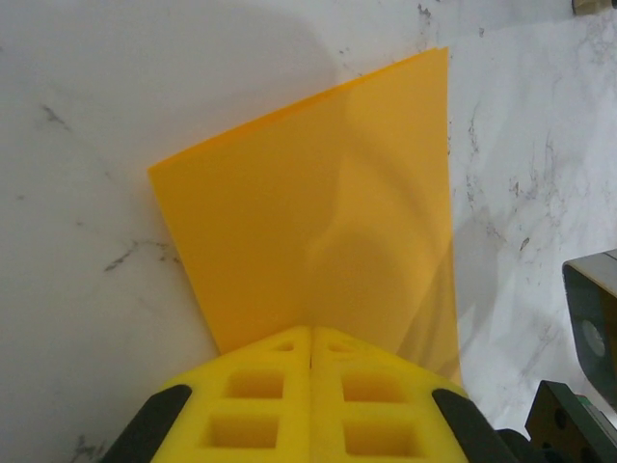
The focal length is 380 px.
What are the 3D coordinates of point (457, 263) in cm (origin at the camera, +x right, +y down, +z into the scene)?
(6.1, 1.4, 15.3)

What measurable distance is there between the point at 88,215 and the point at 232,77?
35 millimetres

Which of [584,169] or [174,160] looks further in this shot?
[584,169]

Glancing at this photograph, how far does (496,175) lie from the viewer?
0.541 ft

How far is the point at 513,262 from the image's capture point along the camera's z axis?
20.5cm

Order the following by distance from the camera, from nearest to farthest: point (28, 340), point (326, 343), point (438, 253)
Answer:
point (28, 340) < point (326, 343) < point (438, 253)

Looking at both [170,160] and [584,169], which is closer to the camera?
[170,160]

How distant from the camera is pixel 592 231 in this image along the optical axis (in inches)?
14.30

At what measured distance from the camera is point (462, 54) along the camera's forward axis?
4.96 inches

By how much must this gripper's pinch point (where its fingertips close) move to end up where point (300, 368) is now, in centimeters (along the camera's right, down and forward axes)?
(-0.2, -0.4, -2.6)

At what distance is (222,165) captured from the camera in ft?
0.23

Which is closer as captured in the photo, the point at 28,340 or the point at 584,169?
the point at 28,340

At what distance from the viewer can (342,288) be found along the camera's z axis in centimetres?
10.2

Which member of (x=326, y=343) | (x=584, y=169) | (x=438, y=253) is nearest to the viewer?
(x=326, y=343)

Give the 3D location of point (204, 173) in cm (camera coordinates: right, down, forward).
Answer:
(-1.8, -1.0, 6.7)

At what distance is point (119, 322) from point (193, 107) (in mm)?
38

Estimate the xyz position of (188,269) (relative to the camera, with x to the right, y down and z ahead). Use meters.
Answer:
(-0.022, 0.007, 0.068)

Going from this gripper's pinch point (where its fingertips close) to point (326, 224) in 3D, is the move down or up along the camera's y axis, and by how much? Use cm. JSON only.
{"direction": "up", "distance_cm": 3.1}

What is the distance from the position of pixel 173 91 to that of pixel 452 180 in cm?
10.6

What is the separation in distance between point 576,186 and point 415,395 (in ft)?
0.96

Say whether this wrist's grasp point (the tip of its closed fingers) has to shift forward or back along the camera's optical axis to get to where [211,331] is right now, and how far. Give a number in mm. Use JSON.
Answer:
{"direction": "back", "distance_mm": 21}

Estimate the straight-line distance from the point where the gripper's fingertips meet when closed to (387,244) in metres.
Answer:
0.04

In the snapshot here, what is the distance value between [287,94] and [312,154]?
14 mm

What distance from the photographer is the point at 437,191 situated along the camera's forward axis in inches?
5.09

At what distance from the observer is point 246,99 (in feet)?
0.23

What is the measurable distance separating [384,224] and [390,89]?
1.46 inches

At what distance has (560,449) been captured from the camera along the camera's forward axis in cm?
12.8
